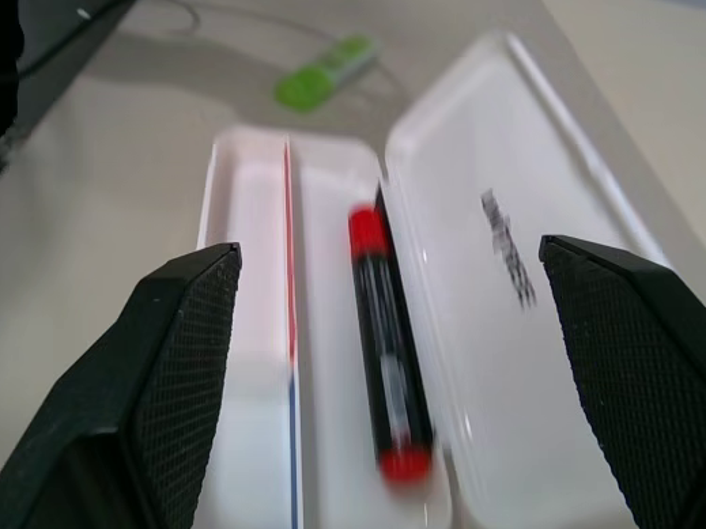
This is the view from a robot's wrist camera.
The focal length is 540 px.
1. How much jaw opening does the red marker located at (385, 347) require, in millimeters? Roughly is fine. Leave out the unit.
19
